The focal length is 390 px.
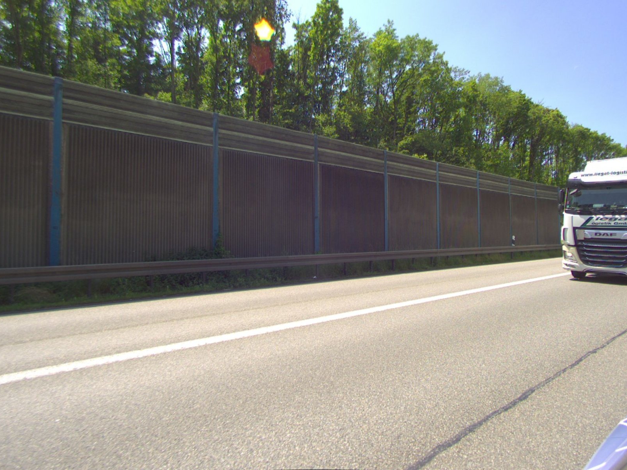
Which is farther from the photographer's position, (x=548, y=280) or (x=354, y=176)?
(x=354, y=176)

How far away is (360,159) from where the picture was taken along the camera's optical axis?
1598 centimetres

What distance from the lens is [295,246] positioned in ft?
44.9

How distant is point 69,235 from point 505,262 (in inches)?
701

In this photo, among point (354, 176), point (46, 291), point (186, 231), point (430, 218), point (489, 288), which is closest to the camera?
point (46, 291)

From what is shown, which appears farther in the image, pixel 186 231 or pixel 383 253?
pixel 383 253

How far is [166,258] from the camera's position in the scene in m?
10.8

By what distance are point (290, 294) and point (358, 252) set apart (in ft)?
22.7

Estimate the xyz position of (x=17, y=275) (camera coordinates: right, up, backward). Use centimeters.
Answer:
(-578, -77, -771)

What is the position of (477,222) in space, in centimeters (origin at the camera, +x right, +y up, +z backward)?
(914, 68, -2151)

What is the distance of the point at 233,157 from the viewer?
12.2 m

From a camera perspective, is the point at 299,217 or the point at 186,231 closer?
the point at 186,231

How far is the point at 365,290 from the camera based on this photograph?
32.4ft

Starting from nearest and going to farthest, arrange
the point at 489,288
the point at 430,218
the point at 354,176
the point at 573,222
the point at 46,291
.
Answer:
1. the point at 46,291
2. the point at 489,288
3. the point at 573,222
4. the point at 354,176
5. the point at 430,218

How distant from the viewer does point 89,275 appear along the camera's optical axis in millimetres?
8460

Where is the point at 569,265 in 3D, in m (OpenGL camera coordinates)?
(8.26, -0.94, -12.41)

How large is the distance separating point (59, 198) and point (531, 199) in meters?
26.7

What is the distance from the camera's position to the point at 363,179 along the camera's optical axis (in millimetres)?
15947

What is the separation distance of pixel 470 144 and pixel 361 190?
182ft

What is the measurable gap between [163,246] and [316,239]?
5541 mm

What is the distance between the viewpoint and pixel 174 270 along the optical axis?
31.5ft

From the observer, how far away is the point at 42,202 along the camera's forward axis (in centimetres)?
908

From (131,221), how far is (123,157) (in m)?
1.59
